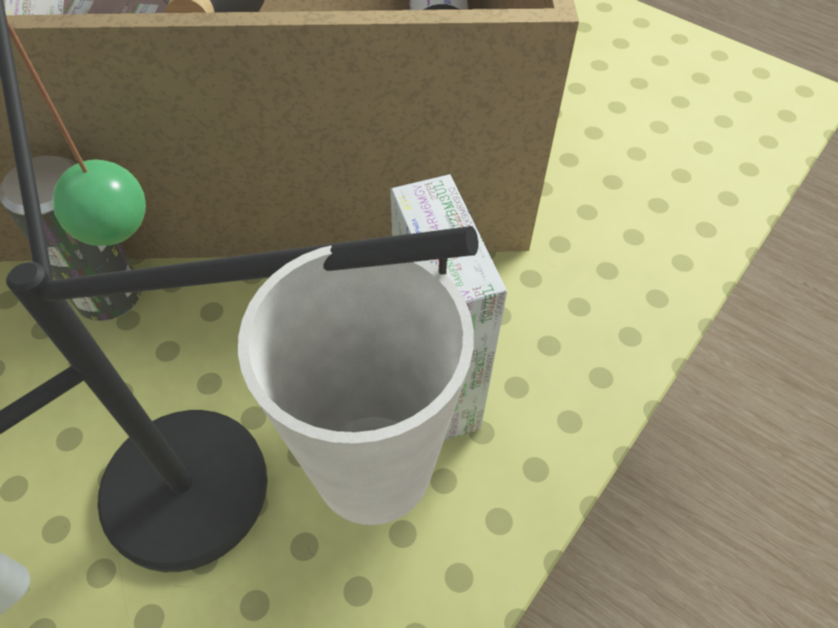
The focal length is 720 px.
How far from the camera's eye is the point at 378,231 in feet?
1.92

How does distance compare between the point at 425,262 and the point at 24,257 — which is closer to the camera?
the point at 425,262

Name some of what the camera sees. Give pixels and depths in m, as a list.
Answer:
- cup (359, 376): 0.273 m

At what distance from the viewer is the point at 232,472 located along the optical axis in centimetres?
48.7

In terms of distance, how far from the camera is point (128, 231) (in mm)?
437

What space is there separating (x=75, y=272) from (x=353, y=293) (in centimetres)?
35.7

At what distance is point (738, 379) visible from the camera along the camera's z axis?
1.52 m

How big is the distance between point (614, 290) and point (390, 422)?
1.141ft

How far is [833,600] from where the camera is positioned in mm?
1279

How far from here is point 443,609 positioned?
0.45 m

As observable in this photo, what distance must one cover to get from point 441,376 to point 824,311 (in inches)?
65.17

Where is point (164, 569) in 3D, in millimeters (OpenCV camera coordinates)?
(-161, 162, 456)

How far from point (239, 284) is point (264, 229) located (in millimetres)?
52

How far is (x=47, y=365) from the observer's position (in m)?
0.55

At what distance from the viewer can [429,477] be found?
0.26 metres

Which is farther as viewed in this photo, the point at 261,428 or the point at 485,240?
the point at 485,240

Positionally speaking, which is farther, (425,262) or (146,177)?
(146,177)

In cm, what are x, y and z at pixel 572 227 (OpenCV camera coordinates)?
(13.4, -7.5, 62.7)
